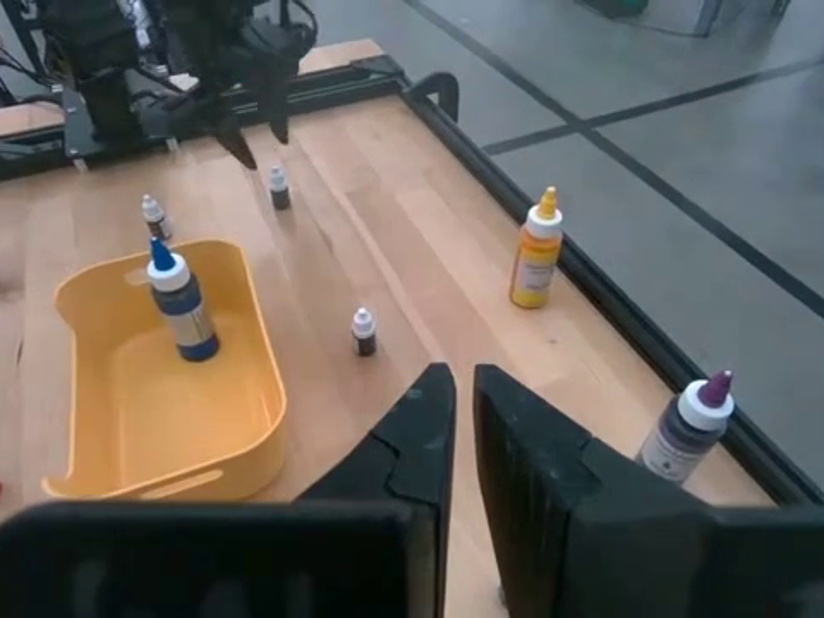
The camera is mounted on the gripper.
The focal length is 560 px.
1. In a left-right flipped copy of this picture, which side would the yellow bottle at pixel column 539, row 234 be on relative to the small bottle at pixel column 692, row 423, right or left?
Right
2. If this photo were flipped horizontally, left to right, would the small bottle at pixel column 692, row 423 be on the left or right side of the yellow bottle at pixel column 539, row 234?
Left
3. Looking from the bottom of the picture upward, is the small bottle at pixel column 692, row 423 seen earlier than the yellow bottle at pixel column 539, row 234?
Yes
